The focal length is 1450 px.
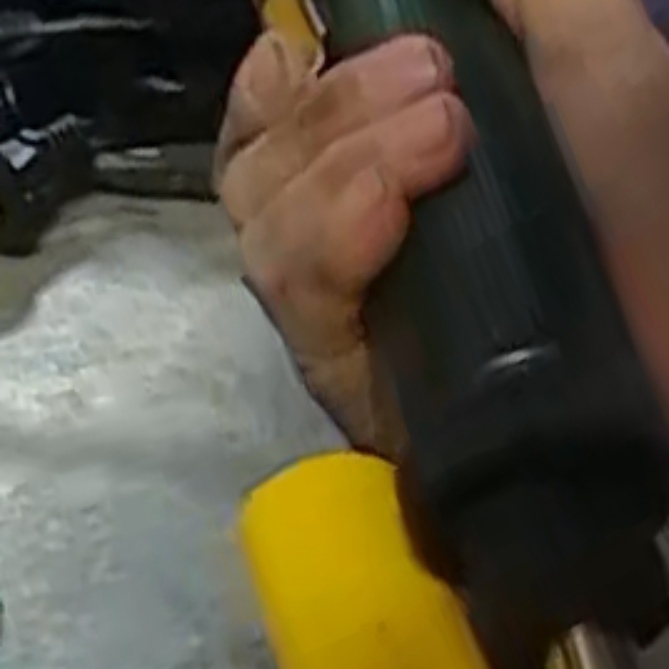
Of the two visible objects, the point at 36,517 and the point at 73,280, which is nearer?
the point at 36,517

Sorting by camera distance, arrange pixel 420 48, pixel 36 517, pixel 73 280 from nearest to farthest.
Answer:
pixel 420 48, pixel 36 517, pixel 73 280

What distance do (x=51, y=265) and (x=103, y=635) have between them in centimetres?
16.1

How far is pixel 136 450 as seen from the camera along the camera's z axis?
0.347m

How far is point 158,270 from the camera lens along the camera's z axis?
16.75 inches

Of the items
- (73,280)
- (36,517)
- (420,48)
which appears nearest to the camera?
(420,48)

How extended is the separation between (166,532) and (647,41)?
0.461 feet

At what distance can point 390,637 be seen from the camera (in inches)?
8.57

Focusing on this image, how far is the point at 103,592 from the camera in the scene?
296 millimetres

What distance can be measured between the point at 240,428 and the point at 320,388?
0.098 m

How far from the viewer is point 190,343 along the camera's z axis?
388 mm

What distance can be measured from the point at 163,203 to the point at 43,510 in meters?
0.159

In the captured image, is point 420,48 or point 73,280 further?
point 73,280

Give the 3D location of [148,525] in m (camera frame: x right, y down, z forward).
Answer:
(-0.041, 0.042, 0.317)

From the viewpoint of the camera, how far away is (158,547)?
31.0 cm

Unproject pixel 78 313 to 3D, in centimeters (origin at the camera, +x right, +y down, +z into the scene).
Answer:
(-7.0, -0.6, 39.8)

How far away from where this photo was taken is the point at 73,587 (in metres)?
0.297

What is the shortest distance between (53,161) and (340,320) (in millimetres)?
214

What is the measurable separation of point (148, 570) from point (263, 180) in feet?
0.295

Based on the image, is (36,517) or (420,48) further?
(36,517)

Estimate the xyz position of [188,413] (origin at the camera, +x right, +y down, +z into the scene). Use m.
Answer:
(-0.037, 0.020, 0.362)

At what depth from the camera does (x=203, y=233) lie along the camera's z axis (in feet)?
1.460

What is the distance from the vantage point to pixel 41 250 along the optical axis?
1.398 feet
